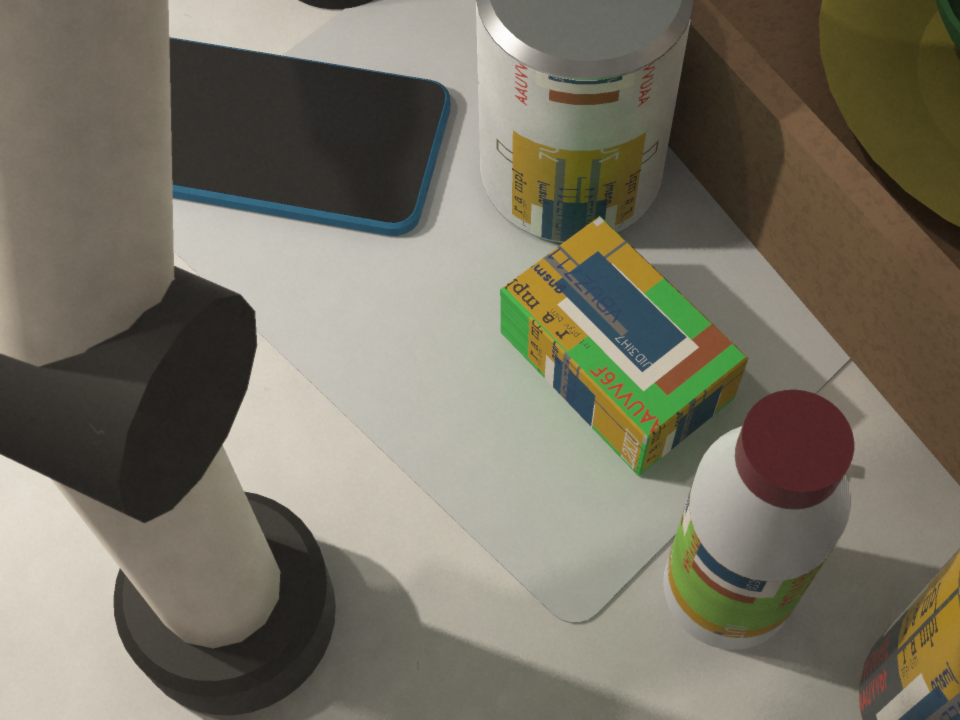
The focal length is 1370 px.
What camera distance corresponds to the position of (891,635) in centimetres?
43.0

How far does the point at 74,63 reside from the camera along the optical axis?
22.8 cm

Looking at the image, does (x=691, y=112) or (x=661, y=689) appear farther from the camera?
(x=691, y=112)

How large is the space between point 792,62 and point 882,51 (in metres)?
0.037

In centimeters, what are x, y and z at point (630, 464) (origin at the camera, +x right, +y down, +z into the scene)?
(5.5, 3.8, 49.8)

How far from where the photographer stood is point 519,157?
0.501 m

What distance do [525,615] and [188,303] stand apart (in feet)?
0.765

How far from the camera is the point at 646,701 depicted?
0.464 meters

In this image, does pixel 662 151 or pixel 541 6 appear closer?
pixel 541 6

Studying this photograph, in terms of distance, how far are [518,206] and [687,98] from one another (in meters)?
0.078

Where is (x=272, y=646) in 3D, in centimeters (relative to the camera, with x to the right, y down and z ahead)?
(-6.6, 9.2, 43.9)

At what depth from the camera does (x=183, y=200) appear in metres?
0.557

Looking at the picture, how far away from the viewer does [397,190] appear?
548mm

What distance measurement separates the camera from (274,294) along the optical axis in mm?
536

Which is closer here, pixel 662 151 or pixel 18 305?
pixel 18 305

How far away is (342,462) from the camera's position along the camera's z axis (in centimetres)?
50.5

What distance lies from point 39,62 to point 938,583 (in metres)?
0.279
